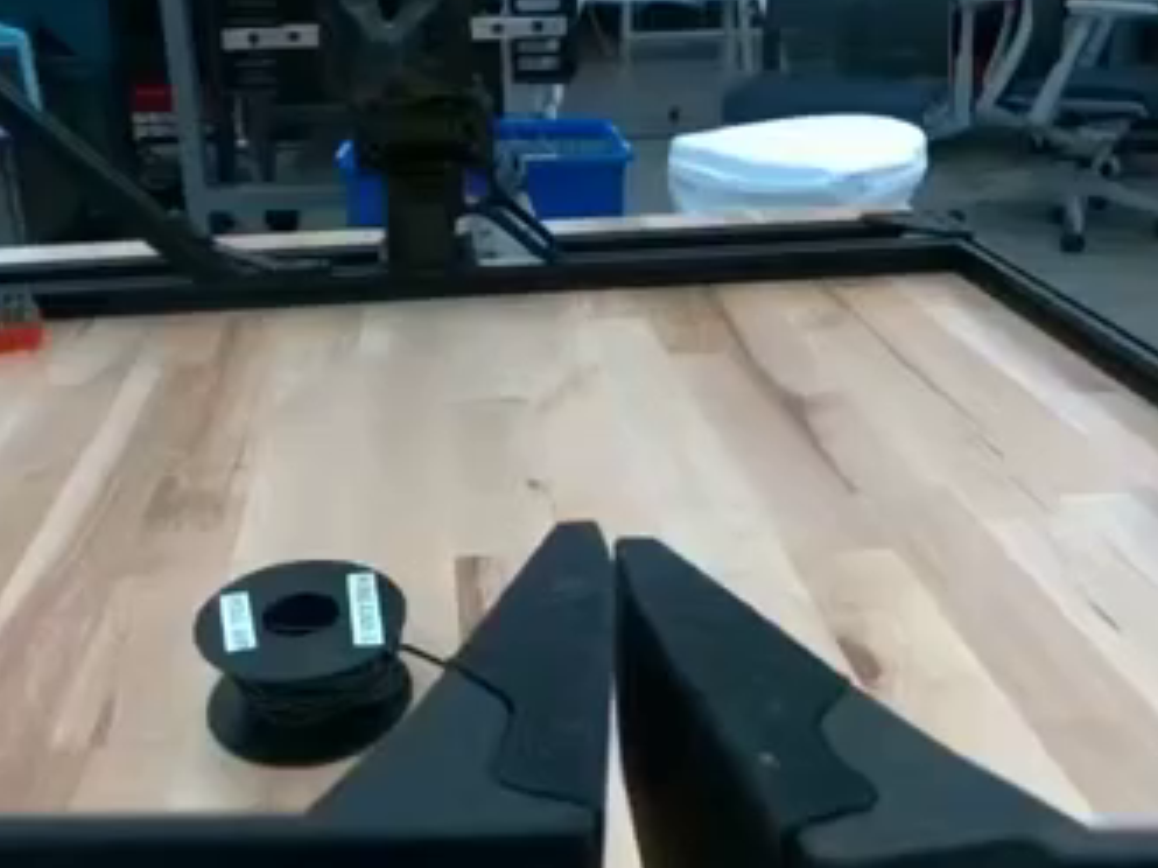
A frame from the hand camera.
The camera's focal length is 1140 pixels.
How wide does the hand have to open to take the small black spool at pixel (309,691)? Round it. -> 5 centimetres
